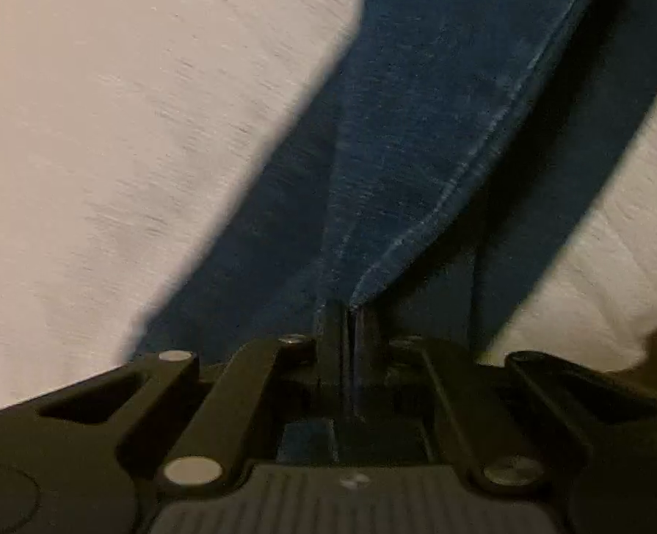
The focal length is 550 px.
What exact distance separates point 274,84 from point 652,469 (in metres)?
0.238

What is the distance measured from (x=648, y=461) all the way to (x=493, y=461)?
0.023m

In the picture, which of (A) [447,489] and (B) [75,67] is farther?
(B) [75,67]

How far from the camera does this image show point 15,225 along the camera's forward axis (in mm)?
323

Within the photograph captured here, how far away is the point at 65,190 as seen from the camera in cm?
30.4

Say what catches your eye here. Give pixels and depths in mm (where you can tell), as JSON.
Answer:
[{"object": "bed", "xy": [111, 47], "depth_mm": 291}, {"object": "pants", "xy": [515, 26]}]

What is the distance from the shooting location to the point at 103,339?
0.972 ft

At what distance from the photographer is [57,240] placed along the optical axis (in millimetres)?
308

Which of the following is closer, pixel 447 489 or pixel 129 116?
pixel 447 489

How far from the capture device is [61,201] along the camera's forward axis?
1.003 feet

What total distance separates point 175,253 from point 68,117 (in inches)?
4.72

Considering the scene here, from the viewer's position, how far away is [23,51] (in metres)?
0.321

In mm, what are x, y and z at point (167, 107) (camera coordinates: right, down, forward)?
(-88, -84, 277)

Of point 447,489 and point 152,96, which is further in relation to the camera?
point 152,96

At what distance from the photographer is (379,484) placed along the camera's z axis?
0.213 feet

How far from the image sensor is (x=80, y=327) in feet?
0.993

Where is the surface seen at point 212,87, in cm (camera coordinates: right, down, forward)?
(-6.1, -9.2, 26.7)

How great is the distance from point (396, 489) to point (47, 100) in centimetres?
34.0
